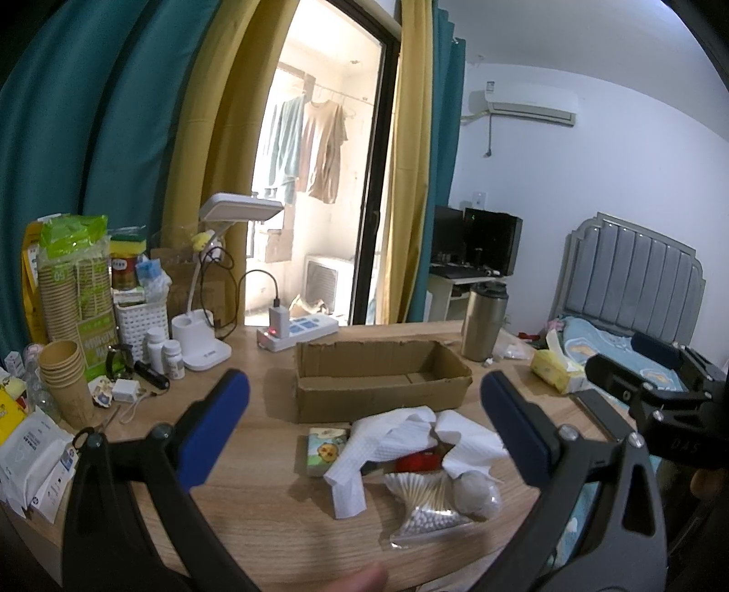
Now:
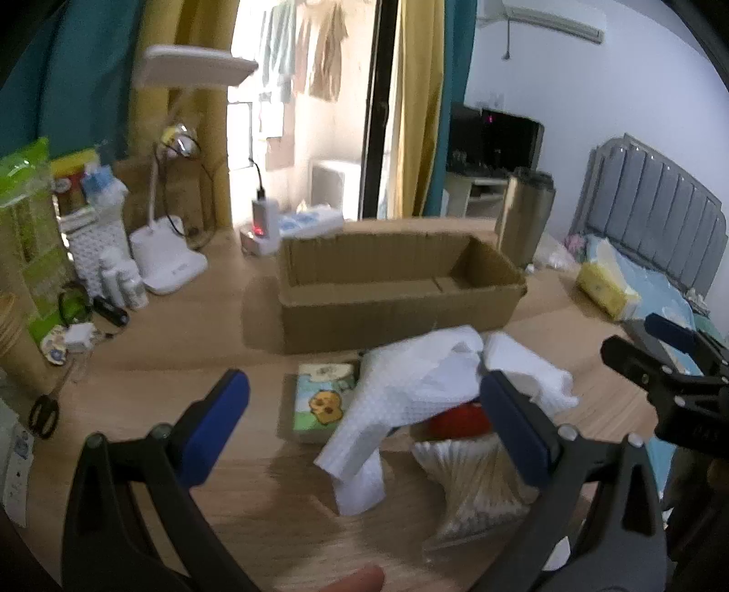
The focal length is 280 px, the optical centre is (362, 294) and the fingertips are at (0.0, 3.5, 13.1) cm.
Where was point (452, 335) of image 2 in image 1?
[411, 411]
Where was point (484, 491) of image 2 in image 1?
[431, 503]
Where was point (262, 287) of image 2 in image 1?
[277, 376]
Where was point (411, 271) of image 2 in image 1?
[388, 369]
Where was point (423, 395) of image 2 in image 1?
[388, 443]
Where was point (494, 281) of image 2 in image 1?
[448, 375]
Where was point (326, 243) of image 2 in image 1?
[327, 348]
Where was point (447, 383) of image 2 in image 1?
[405, 439]
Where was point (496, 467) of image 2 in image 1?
[440, 489]
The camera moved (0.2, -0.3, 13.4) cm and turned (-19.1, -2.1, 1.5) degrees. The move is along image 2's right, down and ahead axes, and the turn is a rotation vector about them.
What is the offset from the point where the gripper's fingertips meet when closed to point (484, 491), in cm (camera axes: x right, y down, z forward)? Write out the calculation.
In image 1: (431, 503)
Lens distortion: too large to triangulate
Estimated depth ≈ 13.5 cm
Right of the camera ≈ 7.9 cm
Down from the camera ≈ 12.8 cm
Offset = (right, down, depth) - fingertips = (7.9, 12.8, 13.5) - (0.0, 3.5, 13.1) = (7.9, 9.3, 0.4) cm
Between the fingers? no
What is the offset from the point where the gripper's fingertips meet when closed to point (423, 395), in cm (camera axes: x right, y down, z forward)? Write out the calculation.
In image 1: (388, 443)
Lens distortion: too large to triangulate
Estimated depth ≈ 17.0 cm
Right of the camera ≈ 3.9 cm
Down from the camera ≈ 6.6 cm
Offset = (right, down, depth) - fingertips = (3.9, 6.6, 17.0) - (0.0, 3.5, 13.1) = (3.9, 3.1, 3.9) cm
Between the fingers? no
